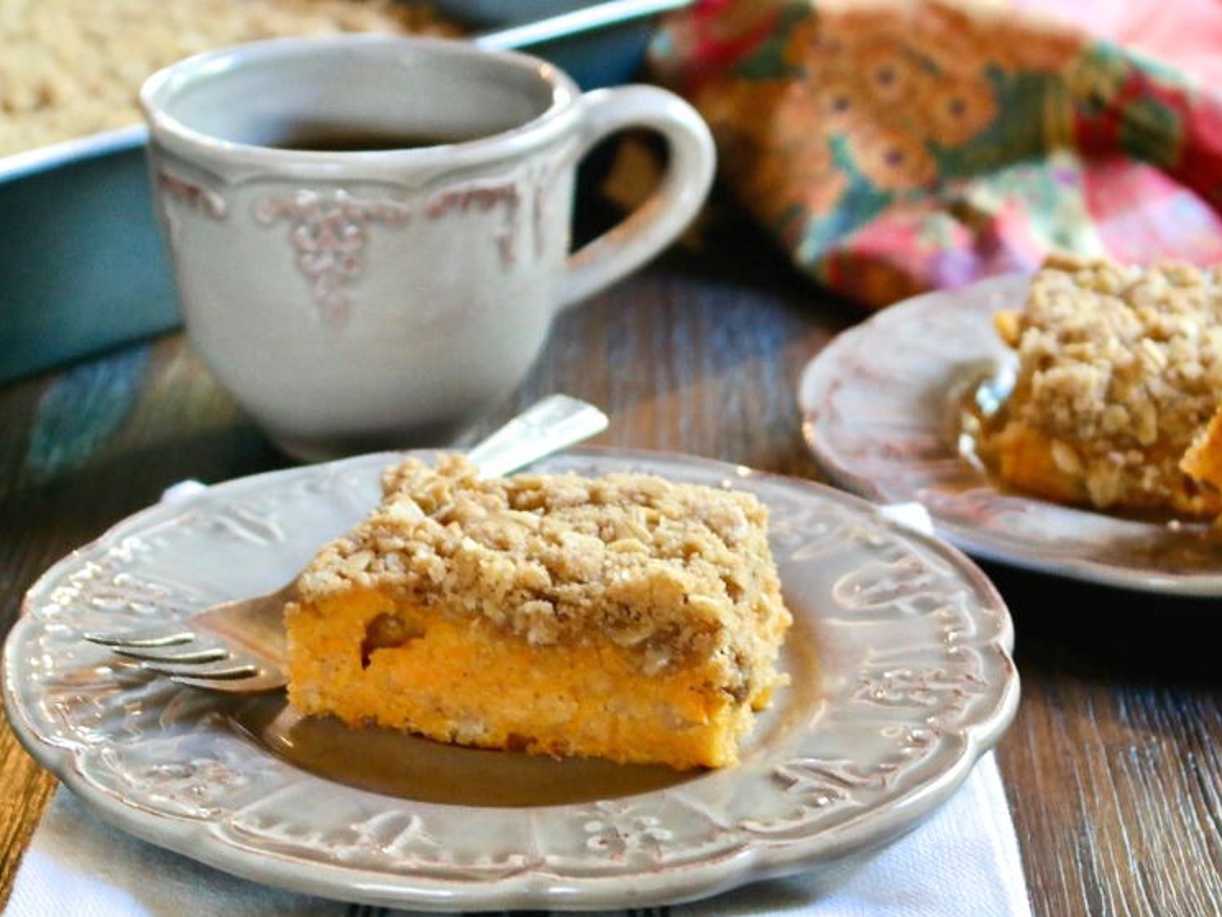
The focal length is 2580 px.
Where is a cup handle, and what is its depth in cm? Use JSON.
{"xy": [659, 202], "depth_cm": 69.3}
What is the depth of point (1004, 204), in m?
0.780
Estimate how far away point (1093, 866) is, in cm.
50.4
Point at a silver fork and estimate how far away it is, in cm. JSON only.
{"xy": [255, 622], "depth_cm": 53.5}
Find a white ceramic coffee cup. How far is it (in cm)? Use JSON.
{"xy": [390, 227], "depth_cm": 60.7}
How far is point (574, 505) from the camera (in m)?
0.532
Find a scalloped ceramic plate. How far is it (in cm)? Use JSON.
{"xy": [506, 814], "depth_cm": 47.4}
